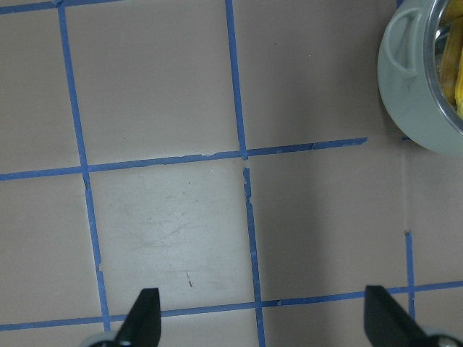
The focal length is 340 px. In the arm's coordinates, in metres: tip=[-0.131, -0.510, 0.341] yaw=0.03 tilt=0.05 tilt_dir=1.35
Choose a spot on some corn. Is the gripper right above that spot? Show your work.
Corn: at (452, 50)
Spot straight below the gripper: (240, 199)
Gap right in the picture: about 0.282 m
Gap up in the picture: about 0.196 m
Picture right, in the arm's axes = (cos(yaw), sin(yaw)) = (cos(0.03), sin(0.03)) = (1.000, 0.030)
Picture up, in the arm's axes = (-sin(yaw), cos(yaw)) = (-0.030, 1.000)
Move = gap right * picture right + gap up * picture up = 0.282 * (1.000, 0.030) + 0.196 * (-0.030, 1.000) = (0.276, 0.204) m
Target = tip + move = (-0.131, -0.510) + (0.276, 0.204) = (0.145, -0.306) m
Length of the move = sqrt(0.276^2 + 0.204^2) = 0.343 m
Lined up (within 0.02 m)? 0.343 >= 0.02, so no
